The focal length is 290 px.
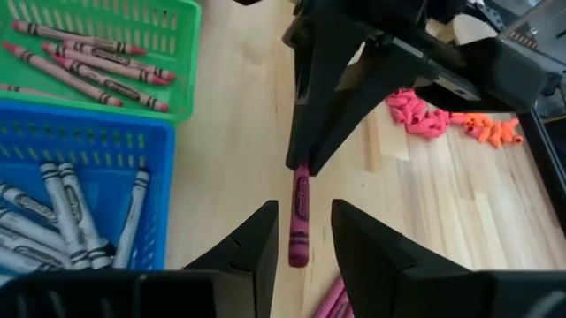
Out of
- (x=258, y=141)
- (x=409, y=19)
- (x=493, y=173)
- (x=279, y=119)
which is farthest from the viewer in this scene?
(x=493, y=173)

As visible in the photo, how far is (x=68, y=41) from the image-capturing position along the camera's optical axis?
0.225 m

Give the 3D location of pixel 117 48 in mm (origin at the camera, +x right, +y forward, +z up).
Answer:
(-138, 238, 95)

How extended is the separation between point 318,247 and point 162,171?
14.3cm

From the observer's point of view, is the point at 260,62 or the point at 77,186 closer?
the point at 77,186

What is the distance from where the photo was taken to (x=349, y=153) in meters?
0.300

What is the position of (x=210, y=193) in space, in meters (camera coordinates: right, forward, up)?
(-0.057, 0.227, -0.026)

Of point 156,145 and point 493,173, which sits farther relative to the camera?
point 493,173

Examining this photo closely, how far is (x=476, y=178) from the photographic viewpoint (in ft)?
1.194

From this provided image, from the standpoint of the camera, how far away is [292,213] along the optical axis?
129 millimetres

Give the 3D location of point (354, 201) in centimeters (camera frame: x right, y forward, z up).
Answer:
(7.0, 27.7, -4.0)

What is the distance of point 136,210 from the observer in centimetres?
19.0

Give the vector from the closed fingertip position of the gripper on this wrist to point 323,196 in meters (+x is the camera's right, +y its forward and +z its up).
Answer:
(0.028, 0.157, -0.015)

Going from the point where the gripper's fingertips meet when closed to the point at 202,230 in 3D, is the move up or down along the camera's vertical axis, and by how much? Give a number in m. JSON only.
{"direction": "down", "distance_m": 0.033}

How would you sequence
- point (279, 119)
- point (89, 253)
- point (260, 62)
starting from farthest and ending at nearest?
point (260, 62), point (279, 119), point (89, 253)

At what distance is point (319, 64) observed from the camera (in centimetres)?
13.9

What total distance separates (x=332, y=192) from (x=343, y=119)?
5.27 inches

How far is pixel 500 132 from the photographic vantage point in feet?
1.363

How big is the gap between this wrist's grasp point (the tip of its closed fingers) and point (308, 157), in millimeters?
52

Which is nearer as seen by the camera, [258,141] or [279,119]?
[258,141]

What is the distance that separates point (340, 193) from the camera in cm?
27.5

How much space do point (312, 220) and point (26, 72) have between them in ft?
0.819

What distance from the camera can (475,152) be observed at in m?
0.387

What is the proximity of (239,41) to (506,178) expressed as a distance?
1.292 ft

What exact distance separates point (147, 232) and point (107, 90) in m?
0.126

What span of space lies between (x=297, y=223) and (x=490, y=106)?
0.137m

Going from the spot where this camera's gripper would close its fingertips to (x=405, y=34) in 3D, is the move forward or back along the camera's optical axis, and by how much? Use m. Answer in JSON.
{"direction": "forward", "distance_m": 0.034}
